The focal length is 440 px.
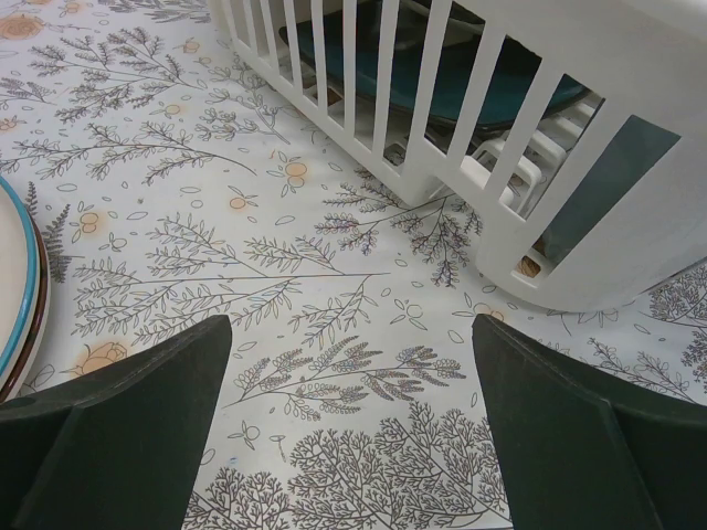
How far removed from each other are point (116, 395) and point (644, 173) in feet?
0.491

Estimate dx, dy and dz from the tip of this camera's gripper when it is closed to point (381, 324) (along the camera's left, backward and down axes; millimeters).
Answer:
(-15, -69, 8)

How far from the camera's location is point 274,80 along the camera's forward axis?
0.885ft

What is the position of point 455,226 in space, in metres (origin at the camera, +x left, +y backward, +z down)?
(-0.059, -0.254, -0.025)

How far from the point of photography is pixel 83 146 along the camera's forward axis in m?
0.255

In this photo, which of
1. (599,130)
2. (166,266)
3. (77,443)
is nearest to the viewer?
(77,443)

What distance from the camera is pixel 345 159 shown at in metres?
0.272

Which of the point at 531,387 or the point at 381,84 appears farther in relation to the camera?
the point at 381,84

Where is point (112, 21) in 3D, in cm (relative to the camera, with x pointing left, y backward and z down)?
(17.9, -31.8, -18.4)

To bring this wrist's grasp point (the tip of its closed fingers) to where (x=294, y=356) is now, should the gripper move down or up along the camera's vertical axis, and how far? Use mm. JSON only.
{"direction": "down", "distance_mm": 22}

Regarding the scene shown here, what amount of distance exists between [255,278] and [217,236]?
0.111ft

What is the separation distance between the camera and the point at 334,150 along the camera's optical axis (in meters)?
0.275

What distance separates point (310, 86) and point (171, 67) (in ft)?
0.396

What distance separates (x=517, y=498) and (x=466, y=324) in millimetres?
119

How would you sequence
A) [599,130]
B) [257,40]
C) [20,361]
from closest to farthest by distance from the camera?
1. [599,130]
2. [20,361]
3. [257,40]

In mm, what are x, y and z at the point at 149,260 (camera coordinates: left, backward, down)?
(105, -222, -5)

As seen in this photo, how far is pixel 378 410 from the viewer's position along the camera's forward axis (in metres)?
0.196

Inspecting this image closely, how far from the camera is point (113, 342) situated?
0.652ft

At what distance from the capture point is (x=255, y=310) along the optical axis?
0.214m

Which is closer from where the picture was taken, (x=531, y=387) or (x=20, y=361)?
(x=531, y=387)

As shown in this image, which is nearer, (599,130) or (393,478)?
(599,130)

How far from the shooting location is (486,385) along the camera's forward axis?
0.133m

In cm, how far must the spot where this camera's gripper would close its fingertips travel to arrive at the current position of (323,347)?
6.4

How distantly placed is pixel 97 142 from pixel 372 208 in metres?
0.170

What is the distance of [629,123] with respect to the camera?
12.8 cm

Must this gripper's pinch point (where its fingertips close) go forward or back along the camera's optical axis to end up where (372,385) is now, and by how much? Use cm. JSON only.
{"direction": "forward", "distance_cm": 5.3}

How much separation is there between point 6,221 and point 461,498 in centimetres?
23.4
